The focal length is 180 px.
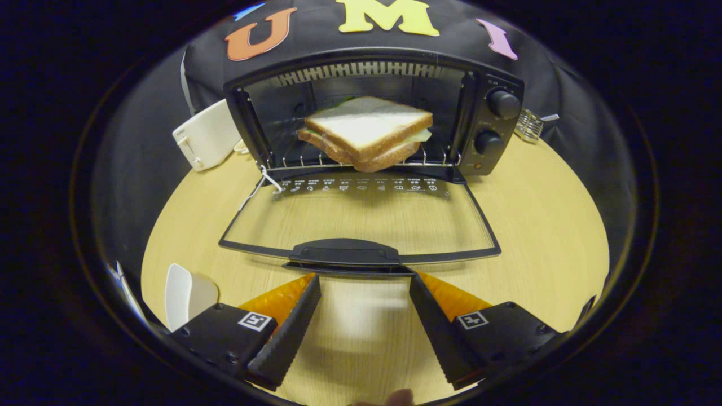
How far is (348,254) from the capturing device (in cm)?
14.6

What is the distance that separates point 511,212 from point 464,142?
0.138m

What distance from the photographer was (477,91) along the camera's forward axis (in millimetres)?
120

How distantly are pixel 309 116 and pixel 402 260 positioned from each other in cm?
21.0

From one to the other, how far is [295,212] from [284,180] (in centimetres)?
6.5

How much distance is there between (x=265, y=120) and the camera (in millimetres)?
184

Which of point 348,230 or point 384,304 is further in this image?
point 348,230

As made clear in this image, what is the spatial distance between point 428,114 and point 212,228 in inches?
13.92

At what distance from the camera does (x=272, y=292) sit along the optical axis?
100 millimetres

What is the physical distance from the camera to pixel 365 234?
193 millimetres

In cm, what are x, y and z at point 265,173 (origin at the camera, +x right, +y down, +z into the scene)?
(-14.2, -5.2, 22.4)

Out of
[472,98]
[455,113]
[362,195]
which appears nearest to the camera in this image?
[472,98]

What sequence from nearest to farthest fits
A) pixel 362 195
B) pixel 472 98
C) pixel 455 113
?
pixel 472 98 → pixel 455 113 → pixel 362 195

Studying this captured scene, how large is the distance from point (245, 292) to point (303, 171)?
0.199 meters

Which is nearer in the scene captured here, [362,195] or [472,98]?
[472,98]

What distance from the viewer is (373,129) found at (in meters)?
0.168

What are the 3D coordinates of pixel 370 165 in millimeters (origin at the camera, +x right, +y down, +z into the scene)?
(4, -45, 174)

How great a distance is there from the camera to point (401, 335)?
0.386ft

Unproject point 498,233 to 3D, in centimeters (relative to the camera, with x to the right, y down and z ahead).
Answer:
(16.9, 4.1, 18.2)

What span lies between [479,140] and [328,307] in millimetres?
259

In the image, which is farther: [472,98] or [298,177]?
[298,177]

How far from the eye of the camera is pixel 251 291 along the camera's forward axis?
0.147m

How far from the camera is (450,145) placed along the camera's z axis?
194mm
